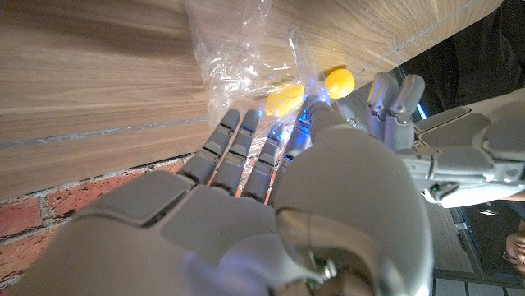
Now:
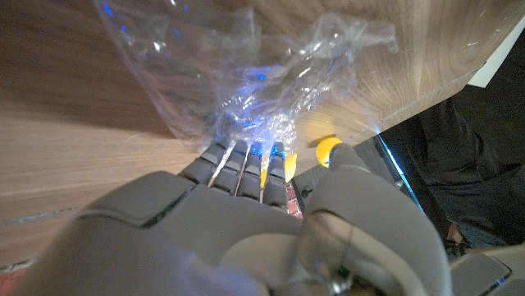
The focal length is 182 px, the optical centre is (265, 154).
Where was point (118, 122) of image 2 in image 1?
[167, 47]
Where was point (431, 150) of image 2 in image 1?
[462, 85]
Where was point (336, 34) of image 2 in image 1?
out of view
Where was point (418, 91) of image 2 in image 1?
[437, 10]
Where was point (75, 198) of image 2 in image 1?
[137, 117]
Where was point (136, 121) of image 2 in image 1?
[178, 46]
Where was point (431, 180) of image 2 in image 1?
hidden
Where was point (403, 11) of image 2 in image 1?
out of view
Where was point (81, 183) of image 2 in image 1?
[141, 103]
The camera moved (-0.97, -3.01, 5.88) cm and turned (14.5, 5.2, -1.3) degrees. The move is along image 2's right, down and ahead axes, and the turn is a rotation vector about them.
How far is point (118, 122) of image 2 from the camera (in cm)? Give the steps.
In image 1: (167, 47)
Lens distortion: small, but non-square pixels can throw off triangulation
Depth by eye ≈ 11.7 cm
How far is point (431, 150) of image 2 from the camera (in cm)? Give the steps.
In image 1: (462, 85)
Lens distortion: small, but non-square pixels can throw off triangulation
Depth by eye ≈ 119.5 cm
